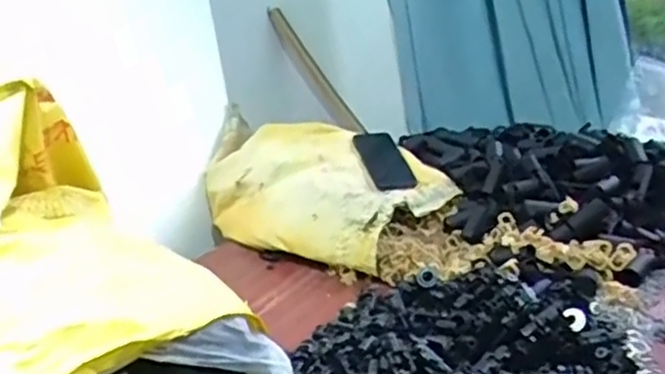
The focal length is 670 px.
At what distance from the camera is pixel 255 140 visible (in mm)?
1436

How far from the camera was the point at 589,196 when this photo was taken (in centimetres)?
105.8

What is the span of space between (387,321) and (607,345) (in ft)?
0.816

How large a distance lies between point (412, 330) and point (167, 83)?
94.0cm

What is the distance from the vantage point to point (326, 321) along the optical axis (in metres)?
0.962

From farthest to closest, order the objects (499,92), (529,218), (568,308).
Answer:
(499,92) → (529,218) → (568,308)

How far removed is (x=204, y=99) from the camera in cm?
151.1

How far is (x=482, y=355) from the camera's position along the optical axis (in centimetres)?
75.2

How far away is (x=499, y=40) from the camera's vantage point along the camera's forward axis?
5.762 feet

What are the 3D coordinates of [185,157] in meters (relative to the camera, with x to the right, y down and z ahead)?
(-0.348, -0.070, 1.582)

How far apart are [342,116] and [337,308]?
3.830 feet

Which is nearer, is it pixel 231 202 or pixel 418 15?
pixel 231 202

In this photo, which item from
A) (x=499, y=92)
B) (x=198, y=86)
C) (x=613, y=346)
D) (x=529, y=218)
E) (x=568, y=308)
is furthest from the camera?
(x=499, y=92)

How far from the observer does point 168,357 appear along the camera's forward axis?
679 mm

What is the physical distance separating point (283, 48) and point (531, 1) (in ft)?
2.487

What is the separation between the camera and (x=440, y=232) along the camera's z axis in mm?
1130

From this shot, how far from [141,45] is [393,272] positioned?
810mm

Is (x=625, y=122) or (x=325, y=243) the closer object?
(x=325, y=243)

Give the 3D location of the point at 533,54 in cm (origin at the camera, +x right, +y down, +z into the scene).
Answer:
(51.5, -34.1, 171.9)

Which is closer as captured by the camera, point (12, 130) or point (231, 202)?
point (12, 130)

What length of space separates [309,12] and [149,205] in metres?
0.844

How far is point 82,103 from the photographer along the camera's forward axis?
157.4 centimetres

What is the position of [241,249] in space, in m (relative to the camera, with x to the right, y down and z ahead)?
(-0.176, 0.121, 1.298)
